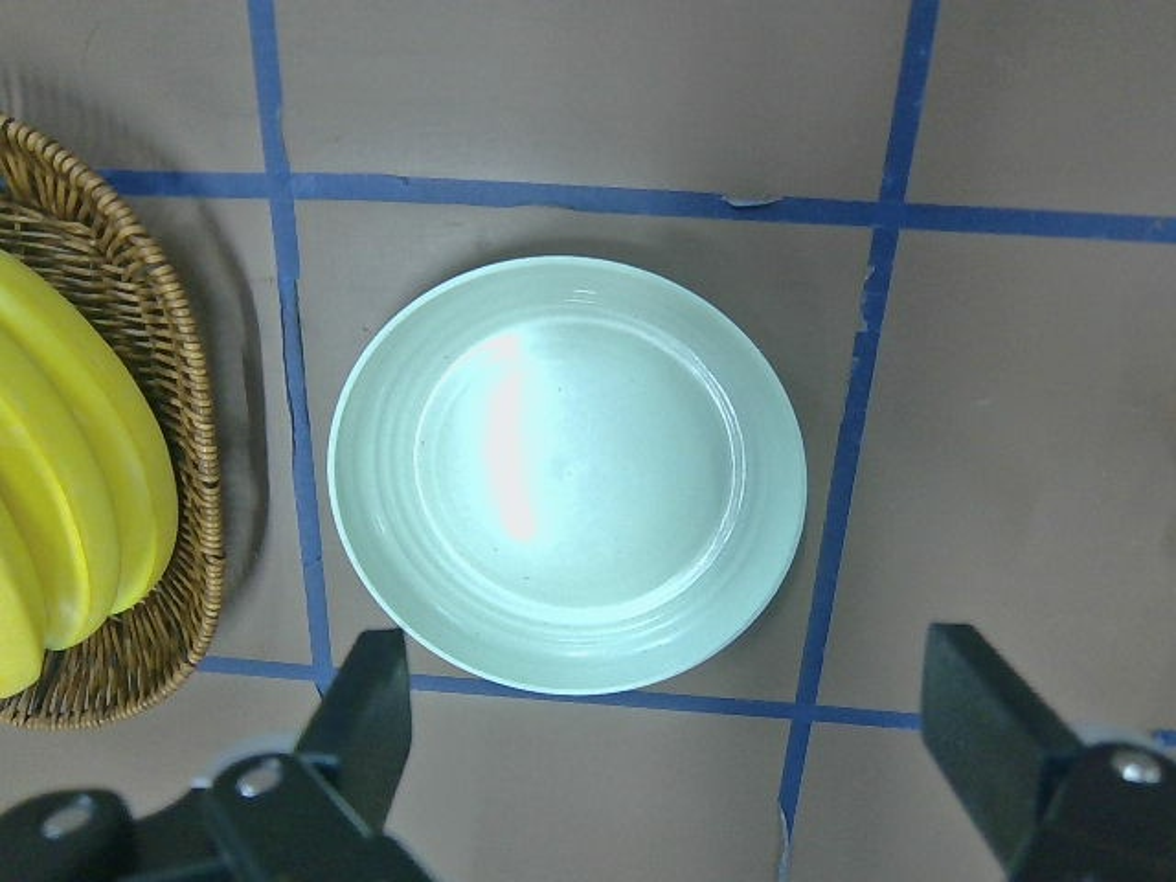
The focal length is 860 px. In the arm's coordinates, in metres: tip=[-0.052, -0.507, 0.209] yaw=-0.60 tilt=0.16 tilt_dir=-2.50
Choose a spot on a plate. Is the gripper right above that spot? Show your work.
Plate: at (565, 454)
Where the gripper would land: (666, 360)
Gap right in the picture ≈ -0.043 m
Gap up in the picture ≈ -0.042 m
Picture right, in the arm's axes = (cos(yaw), sin(yaw)) = (cos(-0.60), sin(-0.60)) = (0.825, -0.565)
Picture up, in the arm's axes = (-sin(yaw), cos(yaw)) = (0.565, 0.825)
Move = gap right × picture right + gap up × picture up = -0.043 × (0.825, -0.565) + (-0.042) × (0.565, 0.825) = (-0.059, -0.010) m
Target = tip + move = (-0.052, -0.507) + (-0.059, -0.010) = (-0.111, -0.517) m
Length of the move = √((-0.059)² + (-0.010)²) = 0.060 m
Lined up (within 0.02 m)? 0.060 ≥ 0.02, so no
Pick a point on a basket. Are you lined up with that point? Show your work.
Basket: at (67, 225)
Where the gripper would land: (666, 360)
Gap right in the picture ≈ -0.238 m
Gap up in the picture ≈ 0.057 m
Picture right, in the arm's axes = (cos(yaw), sin(yaw)) = (cos(-0.60), sin(-0.60)) = (0.825, -0.565)
Picture up, in the arm's axes = (-sin(yaw), cos(yaw)) = (0.565, 0.825)
Move = gap right × picture right + gap up × picture up = -0.238 × (0.825, -0.565) + 0.057 × (0.565, 0.825) = (-0.164, 0.181) m
Target = tip + move = (-0.052, -0.507) + (-0.164, 0.181) = (-0.216, -0.326) m
Length of the move = √((-0.164)² + 0.181²) = 0.244 m
Lined up (within 0.02 m)? 0.244 ≥ 0.02, so no
